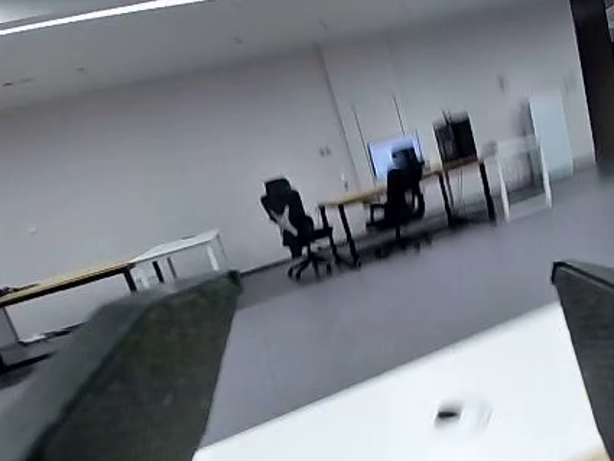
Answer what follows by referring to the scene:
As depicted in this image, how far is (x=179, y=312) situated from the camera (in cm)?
7.6

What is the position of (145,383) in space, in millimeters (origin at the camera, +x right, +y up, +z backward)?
(-23, -23, -67)

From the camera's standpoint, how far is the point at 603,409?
2.79 inches

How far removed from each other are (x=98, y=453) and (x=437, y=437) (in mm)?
366

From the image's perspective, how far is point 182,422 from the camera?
75 mm

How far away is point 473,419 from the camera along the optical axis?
364 mm

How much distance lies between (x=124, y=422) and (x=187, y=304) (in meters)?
0.021

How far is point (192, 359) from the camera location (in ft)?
0.259

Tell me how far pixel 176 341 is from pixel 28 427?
2.4 cm

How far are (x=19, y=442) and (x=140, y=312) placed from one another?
22 mm

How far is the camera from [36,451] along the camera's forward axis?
0.051 meters

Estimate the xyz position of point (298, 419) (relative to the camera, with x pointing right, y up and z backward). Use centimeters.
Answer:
(-0.9, -20.2, -46.0)

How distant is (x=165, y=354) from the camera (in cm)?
7.2

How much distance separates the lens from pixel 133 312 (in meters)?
0.069

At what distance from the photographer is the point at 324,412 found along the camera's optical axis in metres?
0.456

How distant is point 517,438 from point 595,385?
12.18 inches

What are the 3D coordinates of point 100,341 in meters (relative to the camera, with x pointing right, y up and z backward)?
(-0.028, -0.016, -0.065)
